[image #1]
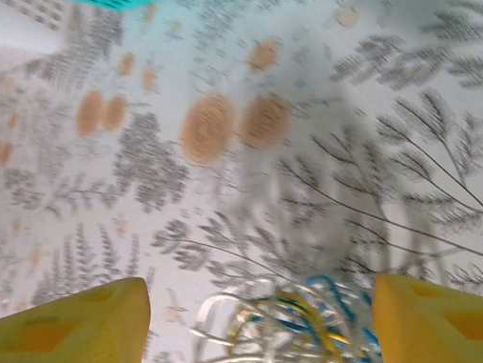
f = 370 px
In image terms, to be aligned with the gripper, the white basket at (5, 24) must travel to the right.
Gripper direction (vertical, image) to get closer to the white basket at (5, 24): up.
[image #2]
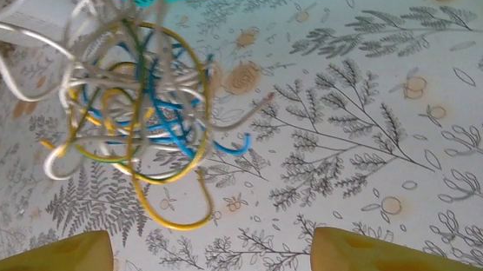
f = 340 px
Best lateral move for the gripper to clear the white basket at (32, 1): right.
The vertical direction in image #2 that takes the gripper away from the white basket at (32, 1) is down.
